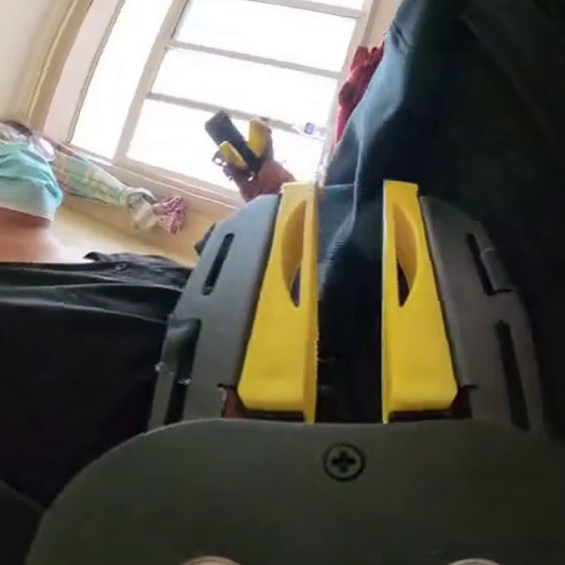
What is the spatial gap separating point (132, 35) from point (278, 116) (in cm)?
136.2

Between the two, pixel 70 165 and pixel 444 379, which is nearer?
pixel 444 379

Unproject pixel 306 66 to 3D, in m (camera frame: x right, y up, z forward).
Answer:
(0.104, 1.207, 1.720)

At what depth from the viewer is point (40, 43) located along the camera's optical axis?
185.7 cm

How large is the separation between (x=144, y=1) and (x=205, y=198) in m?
1.688

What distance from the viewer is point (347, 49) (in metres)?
1.660

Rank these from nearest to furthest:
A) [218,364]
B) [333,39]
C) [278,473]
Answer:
[278,473], [218,364], [333,39]

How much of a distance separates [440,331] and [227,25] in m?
2.404

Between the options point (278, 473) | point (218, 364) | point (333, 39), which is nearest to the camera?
point (278, 473)

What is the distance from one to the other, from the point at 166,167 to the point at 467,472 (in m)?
2.244

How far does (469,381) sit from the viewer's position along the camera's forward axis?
0.062 m

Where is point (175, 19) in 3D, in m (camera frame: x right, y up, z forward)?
(-0.808, 1.696, 1.872)

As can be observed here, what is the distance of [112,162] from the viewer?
6.929 feet

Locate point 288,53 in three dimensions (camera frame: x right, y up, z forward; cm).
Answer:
(-0.2, 132.4, 175.2)

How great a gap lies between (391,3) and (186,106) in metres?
1.373

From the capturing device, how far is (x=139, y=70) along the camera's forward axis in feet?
6.632

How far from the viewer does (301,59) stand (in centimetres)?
174.1

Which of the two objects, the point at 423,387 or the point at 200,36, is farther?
the point at 200,36

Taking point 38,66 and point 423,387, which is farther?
point 38,66

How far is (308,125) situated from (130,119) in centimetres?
122.9

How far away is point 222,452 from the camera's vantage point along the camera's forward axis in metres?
0.055

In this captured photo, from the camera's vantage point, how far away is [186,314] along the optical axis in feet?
0.268

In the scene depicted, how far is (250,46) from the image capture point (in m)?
1.801
